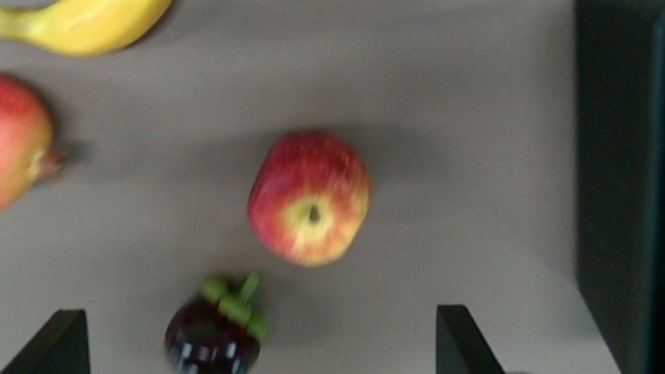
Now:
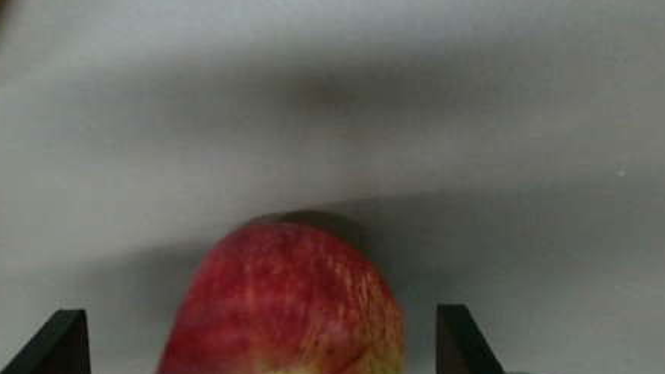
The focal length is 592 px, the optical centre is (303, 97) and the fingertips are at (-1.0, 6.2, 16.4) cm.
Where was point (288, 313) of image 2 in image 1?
[321, 173]
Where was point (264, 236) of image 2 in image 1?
[306, 138]
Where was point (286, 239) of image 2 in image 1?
[318, 140]
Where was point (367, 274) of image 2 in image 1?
[355, 159]
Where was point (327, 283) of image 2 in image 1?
[338, 161]
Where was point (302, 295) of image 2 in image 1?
[327, 165]
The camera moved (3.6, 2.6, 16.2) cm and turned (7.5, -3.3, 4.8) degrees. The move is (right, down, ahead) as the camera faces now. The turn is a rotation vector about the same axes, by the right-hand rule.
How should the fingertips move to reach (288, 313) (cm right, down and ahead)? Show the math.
Same point in image 1: (321, 173)
Lens distortion: small
Without the rotation = (321, 173) rotated by (-7.5, 3.3, -4.8) degrees = (366, 251)
Disparity in x = 366 − 288 = 78 px
Pixels from centre = 366 − 303 = 63 px
Depth = (focal length × move right − pixels from centre × move ahead) ÷ disparity = (592 × 3.6 − 63 × 16.2) ÷ 78 = (2131.2 − 1020.6) ÷ 78 = 1110.6 ÷ 78 = 14.2 cm
Right of the camera = (x − centre x) × depth ÷ focal length = (288 − 303) × 14.2 ÷ 592 = -0.4 cm
Down from the camera = (y − centre y) × depth ÷ focal length = (313 − 97) × 14.2 ÷ 592 = 5.2 cm
From the fingertips = (right, down, depth) − fingertips = (-0.4, 5.2, 14.2) − (-1.0, 6.2, 16.4) = (0.6, -1.0, -2.2) cm
Would closing now pinch that exact spot? maybe
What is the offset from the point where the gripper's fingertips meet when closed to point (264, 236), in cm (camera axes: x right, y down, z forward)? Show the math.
Same point in image 1: (306, 138)
Lens distortion: small
Without the rotation = (306, 138) rotated by (-7.5, 3.3, -4.8) degrees = (347, 215)
Disparity in x = 347 − 264 = 83 px
Pixels from centre = 347 − 303 = 44 px
Depth = (focal length × move right − pixels from centre × move ahead) ÷ disparity = (592 × 3.6 − 44 × 16.2) ÷ 83 = (2131.2 − 712.8) ÷ 83 = 1418.4 ÷ 83 = 17.1 cm
Right of the camera = (x − centre x) × depth ÷ focal length = (264 − 303) × 17.1 ÷ 592 = -1.1 cm
Down from the camera = (y − centre y) × depth ÷ focal length = (236 − 97) × 17.1 ÷ 592 = 4.0 cm
From the fingertips = (right, down, depth) − fingertips = (-1.1, 4.0, 17.1) − (-1.0, 6.2, 16.4) = (-0.1, -2.2, 0.7) cm
Would closing now pinch that exact spot? no
